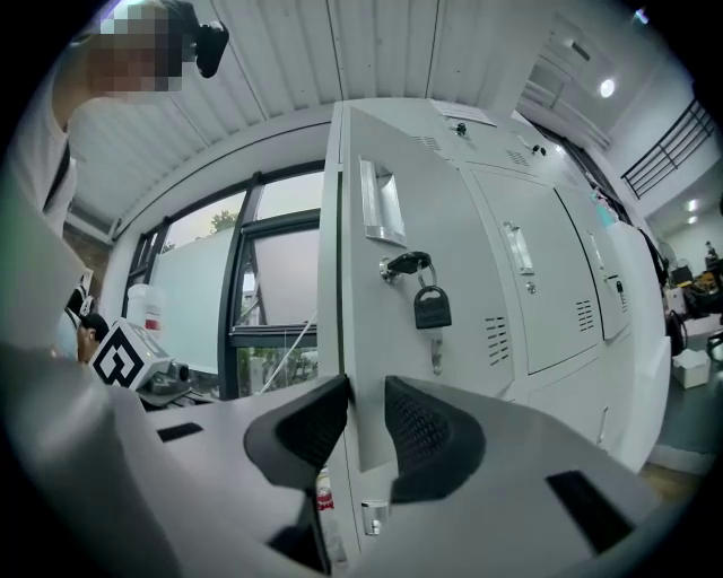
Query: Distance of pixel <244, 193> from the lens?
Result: Roughly 142.9 centimeters from the viewpoint.
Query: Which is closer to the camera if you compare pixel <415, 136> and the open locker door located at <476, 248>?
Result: The open locker door located at <476, 248>, by the look of it.
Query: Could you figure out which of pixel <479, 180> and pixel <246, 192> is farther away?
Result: It would be pixel <246, 192>.
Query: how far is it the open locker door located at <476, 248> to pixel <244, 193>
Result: Looks like 209.2 centimeters.
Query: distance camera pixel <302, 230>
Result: Roughly 120.4 centimeters.
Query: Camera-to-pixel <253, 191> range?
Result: It's about 126.7 centimeters away.
